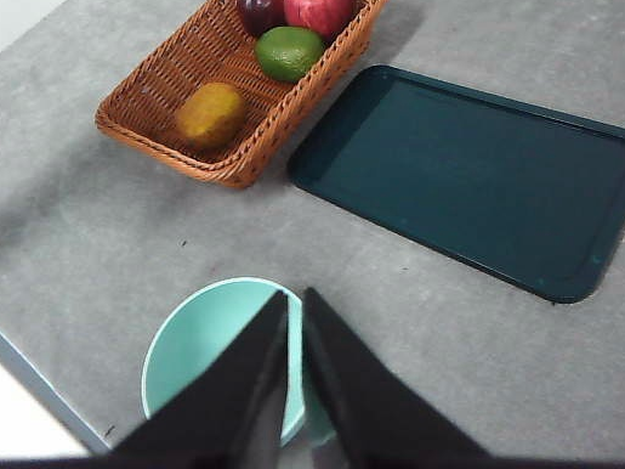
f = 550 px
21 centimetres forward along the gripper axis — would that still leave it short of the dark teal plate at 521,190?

Yes.

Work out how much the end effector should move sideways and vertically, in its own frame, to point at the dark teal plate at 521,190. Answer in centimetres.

17.9 centimetres to the right, 9.4 centimetres down.

